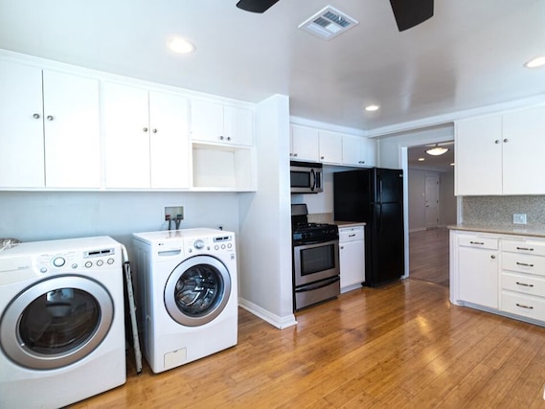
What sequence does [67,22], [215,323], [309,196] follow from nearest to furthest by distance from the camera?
[67,22] → [215,323] → [309,196]

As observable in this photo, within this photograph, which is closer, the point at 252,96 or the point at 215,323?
the point at 215,323

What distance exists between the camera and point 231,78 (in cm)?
249

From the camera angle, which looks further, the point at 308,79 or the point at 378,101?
the point at 378,101

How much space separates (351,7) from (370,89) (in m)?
1.33

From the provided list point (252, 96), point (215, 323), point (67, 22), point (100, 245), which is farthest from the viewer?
point (252, 96)

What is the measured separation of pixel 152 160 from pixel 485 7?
252cm

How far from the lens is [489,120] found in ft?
10.4

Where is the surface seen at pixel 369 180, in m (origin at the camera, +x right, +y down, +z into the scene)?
(1.33, -0.33, 3.99)

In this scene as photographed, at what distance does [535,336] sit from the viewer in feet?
8.34

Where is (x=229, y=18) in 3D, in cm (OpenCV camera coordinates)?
(-24, -104, 166)

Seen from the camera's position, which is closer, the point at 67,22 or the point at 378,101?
the point at 67,22

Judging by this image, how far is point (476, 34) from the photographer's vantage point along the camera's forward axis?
1813 mm

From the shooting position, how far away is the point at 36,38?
188 centimetres

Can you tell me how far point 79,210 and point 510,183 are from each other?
4.23 meters

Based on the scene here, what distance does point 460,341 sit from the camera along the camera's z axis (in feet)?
8.21

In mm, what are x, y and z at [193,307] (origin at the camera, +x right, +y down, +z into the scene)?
(-639, 844, 2435)

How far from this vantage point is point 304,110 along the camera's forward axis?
343cm

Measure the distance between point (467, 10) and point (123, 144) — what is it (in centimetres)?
253

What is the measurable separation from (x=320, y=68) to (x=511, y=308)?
118 inches

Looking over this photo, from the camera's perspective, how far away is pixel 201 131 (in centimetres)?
285

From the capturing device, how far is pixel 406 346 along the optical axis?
8.07ft

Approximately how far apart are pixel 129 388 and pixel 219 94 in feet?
8.29
